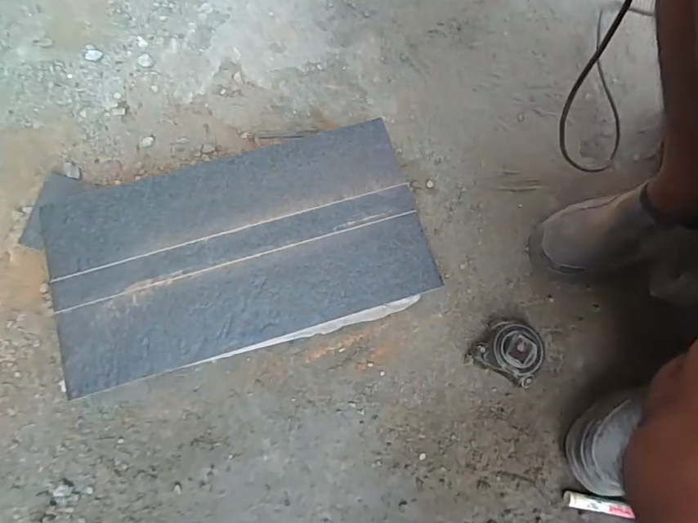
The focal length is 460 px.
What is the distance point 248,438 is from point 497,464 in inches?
11.55

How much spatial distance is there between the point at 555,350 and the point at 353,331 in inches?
10.16

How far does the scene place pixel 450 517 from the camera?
52.9 centimetres

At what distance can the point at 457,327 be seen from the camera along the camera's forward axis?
0.574 metres

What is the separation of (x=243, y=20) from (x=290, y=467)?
595mm

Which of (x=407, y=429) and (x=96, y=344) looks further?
(x=407, y=429)

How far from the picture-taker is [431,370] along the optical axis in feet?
1.831

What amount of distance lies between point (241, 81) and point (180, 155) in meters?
0.134

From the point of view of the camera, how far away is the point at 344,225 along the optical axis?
0.511 metres

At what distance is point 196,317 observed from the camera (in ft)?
1.574

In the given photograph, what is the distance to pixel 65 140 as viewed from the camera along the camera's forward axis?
23.78 inches

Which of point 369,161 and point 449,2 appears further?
point 449,2

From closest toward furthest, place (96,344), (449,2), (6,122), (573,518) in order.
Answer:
(96,344) < (573,518) < (6,122) < (449,2)

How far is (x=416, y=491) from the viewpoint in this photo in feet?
1.752

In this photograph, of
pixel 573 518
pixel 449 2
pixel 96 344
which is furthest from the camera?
pixel 449 2

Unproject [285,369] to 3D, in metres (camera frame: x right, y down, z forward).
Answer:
(-0.077, 0.132, 0.559)

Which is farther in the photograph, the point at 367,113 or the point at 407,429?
the point at 367,113

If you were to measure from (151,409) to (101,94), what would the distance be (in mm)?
415

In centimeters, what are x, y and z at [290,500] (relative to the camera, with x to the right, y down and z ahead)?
(-6.7, 27.5, 52.8)

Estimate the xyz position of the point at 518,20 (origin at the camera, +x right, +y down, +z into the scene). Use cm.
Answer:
(26.0, -37.0, 70.2)

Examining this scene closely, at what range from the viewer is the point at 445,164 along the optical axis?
25.09 inches

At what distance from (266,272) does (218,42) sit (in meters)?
0.355

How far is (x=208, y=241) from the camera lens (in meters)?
0.502
